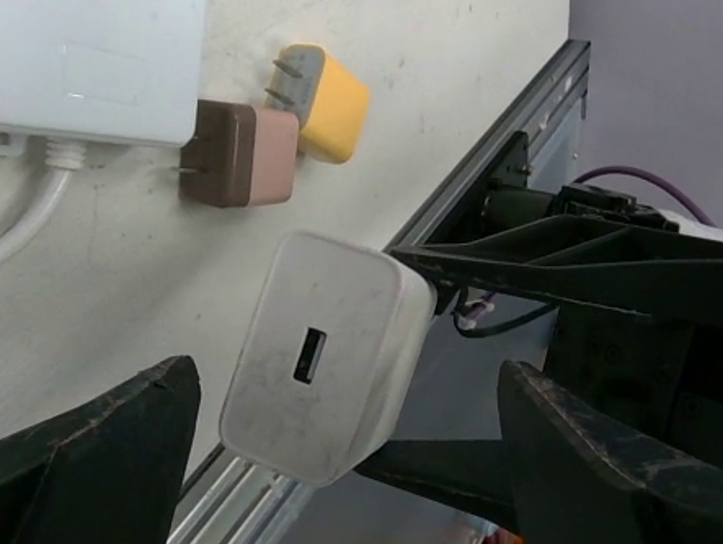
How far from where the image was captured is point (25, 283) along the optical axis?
21.8 cm

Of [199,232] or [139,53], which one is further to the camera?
[199,232]

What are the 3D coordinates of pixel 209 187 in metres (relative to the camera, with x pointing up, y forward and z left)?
(0.034, 0.258, 0.061)

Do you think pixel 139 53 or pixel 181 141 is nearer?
pixel 139 53

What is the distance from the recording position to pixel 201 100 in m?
0.254

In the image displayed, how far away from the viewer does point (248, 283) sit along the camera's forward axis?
12.59 inches

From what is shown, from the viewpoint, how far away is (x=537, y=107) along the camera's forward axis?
2.060 ft

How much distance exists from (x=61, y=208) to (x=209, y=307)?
0.091 m

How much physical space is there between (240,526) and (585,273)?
0.912 ft

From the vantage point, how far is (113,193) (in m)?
0.240

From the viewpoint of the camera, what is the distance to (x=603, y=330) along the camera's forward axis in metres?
0.209

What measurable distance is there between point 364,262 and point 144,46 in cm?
11.3

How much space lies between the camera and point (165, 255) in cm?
26.9

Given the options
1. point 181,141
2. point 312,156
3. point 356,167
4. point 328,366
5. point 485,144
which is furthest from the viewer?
point 485,144

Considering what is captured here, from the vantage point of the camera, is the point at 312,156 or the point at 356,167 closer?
the point at 312,156

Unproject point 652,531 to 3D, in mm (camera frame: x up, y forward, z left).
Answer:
(-27, 65, -31)

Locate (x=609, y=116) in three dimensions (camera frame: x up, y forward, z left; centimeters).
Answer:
(18.2, 75.5, -29.2)

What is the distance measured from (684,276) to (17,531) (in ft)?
0.499

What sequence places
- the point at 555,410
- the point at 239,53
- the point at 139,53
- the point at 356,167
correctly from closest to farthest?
the point at 555,410
the point at 139,53
the point at 239,53
the point at 356,167

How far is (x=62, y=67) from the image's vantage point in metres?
0.181

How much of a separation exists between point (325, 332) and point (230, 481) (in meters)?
0.238

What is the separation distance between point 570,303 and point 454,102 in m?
0.327

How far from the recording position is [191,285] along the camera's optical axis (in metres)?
0.286
